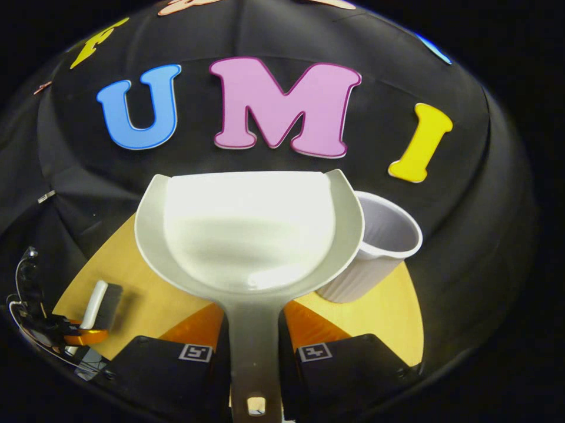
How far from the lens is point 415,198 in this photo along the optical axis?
369mm

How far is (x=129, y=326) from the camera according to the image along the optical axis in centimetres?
20.9

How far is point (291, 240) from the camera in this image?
174 mm

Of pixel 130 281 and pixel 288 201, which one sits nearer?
pixel 288 201

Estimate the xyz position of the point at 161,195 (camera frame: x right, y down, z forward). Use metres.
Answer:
(-0.128, -0.021, 0.171)

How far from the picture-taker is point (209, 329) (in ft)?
0.272

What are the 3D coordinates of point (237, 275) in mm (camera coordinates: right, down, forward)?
(-38, 64, 154)

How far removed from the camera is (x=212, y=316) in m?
0.098

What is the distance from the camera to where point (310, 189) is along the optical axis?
7.85 inches

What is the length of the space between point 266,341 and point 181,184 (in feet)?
0.625

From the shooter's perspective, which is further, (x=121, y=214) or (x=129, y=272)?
(x=121, y=214)

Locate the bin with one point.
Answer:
(373, 252)

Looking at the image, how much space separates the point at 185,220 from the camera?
0.173 metres

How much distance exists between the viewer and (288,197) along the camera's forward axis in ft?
0.634

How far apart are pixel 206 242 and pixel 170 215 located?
0.054 meters

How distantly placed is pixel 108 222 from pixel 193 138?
0.503 meters

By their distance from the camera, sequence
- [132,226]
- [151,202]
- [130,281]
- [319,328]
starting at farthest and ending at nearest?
[132,226] → [130,281] → [151,202] → [319,328]

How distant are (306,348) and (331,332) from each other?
0.078 ft
